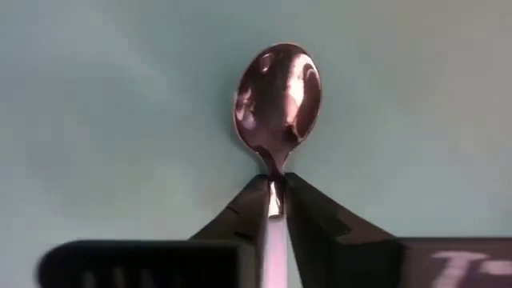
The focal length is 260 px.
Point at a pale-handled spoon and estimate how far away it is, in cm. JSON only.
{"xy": [278, 97], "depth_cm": 9.4}
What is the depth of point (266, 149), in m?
0.097
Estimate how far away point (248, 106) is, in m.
0.094
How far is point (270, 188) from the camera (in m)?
0.101
